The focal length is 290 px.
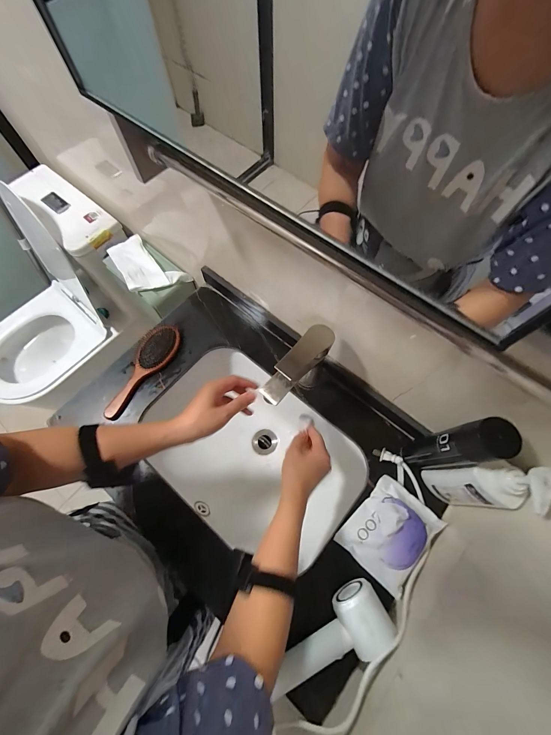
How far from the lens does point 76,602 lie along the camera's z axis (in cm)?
27.3

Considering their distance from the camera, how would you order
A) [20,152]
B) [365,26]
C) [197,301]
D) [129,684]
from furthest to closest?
[20,152], [197,301], [365,26], [129,684]

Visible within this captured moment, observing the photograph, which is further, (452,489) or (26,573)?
(452,489)

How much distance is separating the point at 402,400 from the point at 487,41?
1.613 ft

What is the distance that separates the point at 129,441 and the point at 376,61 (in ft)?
2.033

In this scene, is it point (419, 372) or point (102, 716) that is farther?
point (419, 372)

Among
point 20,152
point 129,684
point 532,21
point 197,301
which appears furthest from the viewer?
point 20,152

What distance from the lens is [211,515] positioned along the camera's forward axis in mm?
592

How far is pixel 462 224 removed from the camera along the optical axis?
0.499 meters

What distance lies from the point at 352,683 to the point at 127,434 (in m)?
0.499

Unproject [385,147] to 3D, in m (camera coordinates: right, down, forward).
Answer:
(0.182, -0.365, 0.486)

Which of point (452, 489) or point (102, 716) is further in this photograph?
point (452, 489)

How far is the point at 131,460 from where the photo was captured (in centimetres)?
40.9

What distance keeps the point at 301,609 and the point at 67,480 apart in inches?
16.37

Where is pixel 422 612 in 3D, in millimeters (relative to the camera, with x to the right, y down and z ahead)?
(217, 362, 434)

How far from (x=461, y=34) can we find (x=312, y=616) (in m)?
0.828

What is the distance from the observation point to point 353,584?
1.554 feet

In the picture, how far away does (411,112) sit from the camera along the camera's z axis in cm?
43.4

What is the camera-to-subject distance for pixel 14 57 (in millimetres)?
817

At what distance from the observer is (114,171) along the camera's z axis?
36.98 inches

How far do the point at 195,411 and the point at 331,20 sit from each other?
1.939 feet

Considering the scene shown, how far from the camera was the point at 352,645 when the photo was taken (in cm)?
42.8

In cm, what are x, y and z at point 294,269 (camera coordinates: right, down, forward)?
(3.3, -17.5, 52.5)
